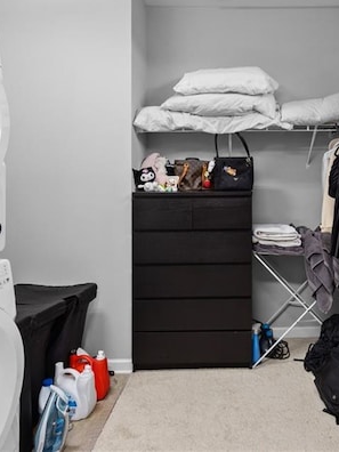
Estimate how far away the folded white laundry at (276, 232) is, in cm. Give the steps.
Endpoints: (253, 232), (298, 232)
Real size ≈ 31.0 cm
Size in pixels = 298 - 253 = 45 px
Focal length ≈ 420 px
Depth = focal length * real size / size in pixels = 420 * 31.0 / 45 = 289.3 cm
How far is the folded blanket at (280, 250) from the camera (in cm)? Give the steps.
Endpoints: (253, 249), (302, 252)
Real size ≈ 33.3 cm
Size in pixels = sqrt((302 - 253)^2 + (252 - 249)^2) = 49 px
Depth = focal length * real size / size in pixels = 420 * 33.3 / 49 = 285.4 cm
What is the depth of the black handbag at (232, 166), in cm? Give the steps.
Endpoints: (237, 133), (237, 191)
Real size ≈ 38.1 cm
Size in pixels = 191 - 133 = 58 px
Depth = focal length * real size / size in pixels = 420 * 38.1 / 58 = 275.9 cm
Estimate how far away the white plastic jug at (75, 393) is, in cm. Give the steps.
Endpoints: (63, 363), (71, 419)
Real size ≈ 28.9 cm
Size in pixels = sqrt((71 - 63)^2 + (419 - 363)^2) = 57 px
Depth = focal length * real size / size in pixels = 420 * 28.9 / 57 = 212.9 cm
